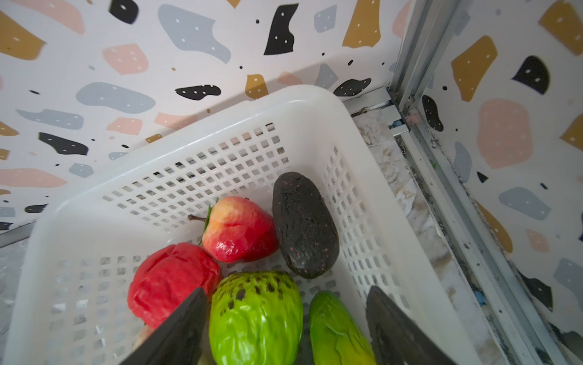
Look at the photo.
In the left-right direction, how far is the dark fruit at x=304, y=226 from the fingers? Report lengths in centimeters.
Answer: right: 1.5
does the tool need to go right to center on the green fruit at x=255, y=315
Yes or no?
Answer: No.
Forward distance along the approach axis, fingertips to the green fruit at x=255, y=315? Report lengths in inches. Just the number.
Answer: 0.8
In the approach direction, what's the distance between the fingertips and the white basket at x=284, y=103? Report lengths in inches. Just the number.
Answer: 3.9
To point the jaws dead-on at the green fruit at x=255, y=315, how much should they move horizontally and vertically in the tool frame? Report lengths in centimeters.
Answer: left: 2.0, down: 4.8
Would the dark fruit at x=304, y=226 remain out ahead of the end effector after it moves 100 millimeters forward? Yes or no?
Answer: No.
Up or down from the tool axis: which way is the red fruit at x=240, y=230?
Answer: down
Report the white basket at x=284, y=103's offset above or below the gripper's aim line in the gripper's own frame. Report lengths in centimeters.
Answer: up: 6.7
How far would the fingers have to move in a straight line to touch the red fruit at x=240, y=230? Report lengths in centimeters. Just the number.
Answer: 9.9
